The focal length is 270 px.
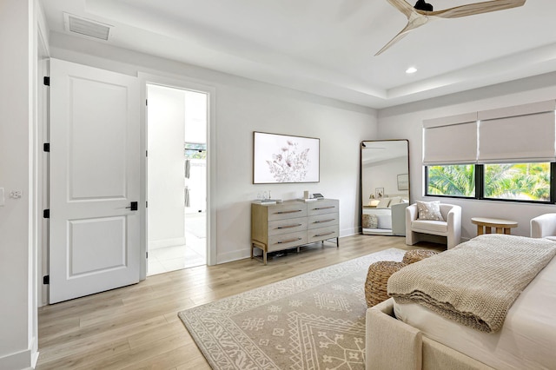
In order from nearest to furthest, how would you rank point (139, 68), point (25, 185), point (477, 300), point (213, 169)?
point (477, 300) < point (25, 185) < point (139, 68) < point (213, 169)

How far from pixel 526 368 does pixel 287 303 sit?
1820 millimetres

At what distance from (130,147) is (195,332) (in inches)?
83.3

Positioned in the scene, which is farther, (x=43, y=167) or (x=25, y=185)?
(x=43, y=167)

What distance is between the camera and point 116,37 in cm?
286

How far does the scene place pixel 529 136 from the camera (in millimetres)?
4086

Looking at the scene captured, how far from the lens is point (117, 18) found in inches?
102

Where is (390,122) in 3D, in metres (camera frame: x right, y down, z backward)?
(2.48, -1.37, -5.88)

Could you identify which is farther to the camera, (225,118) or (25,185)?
(225,118)

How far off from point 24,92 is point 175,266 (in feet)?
8.80

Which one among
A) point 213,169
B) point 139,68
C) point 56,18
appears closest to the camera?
point 56,18

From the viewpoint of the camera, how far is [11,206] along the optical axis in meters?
1.71

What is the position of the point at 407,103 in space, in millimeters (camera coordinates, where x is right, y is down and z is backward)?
(2697, -1687, -5543)

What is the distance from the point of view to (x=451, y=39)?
11.0 ft

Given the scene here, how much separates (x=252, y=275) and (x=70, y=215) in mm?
2073

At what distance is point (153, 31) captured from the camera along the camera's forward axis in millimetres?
2775

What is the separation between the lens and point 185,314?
241 centimetres

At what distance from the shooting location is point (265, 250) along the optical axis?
3805 millimetres

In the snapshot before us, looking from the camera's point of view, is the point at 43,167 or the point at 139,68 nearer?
the point at 43,167

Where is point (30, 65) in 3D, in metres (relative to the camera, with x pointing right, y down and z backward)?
(-1.65, -0.80, -1.78)

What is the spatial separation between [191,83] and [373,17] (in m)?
2.33

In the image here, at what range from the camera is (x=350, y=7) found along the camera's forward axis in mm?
2676

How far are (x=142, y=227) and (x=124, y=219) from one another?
24 cm
